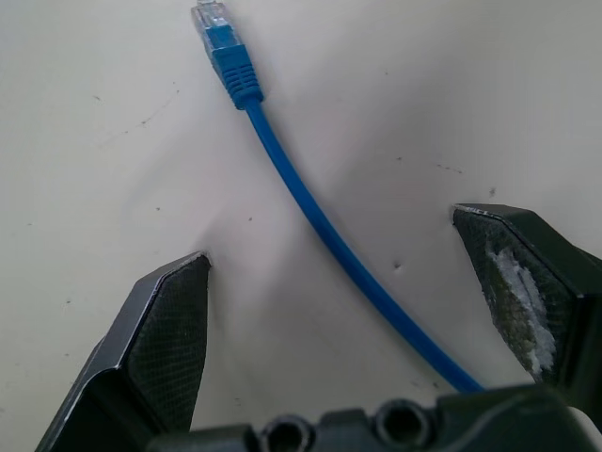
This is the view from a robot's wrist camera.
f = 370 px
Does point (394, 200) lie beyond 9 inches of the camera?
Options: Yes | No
No
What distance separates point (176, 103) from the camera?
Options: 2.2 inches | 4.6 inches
4.6 inches
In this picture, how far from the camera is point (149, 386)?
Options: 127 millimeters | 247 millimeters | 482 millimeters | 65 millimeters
65 millimeters
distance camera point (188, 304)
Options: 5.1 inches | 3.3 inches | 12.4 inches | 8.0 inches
3.3 inches
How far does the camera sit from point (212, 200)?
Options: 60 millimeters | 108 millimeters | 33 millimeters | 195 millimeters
108 millimeters
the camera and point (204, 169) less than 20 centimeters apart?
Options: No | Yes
Yes
